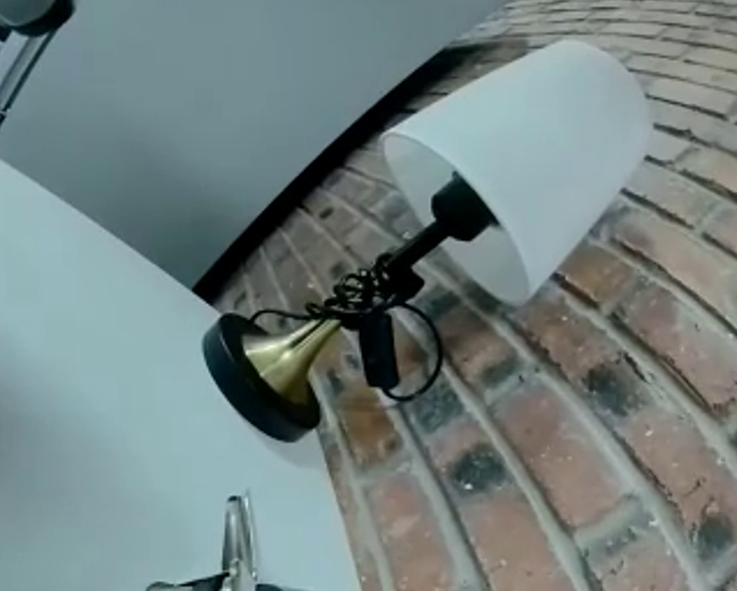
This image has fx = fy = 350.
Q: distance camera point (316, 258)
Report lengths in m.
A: Estimated at 0.598 m.
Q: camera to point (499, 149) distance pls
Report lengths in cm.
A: 23.0 cm.
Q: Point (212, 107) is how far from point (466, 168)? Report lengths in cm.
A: approx 53.8 cm
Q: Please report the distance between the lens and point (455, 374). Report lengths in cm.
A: I'd estimate 31.0 cm.
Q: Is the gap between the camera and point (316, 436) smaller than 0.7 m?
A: yes
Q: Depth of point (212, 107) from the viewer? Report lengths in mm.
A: Estimated at 577 mm.
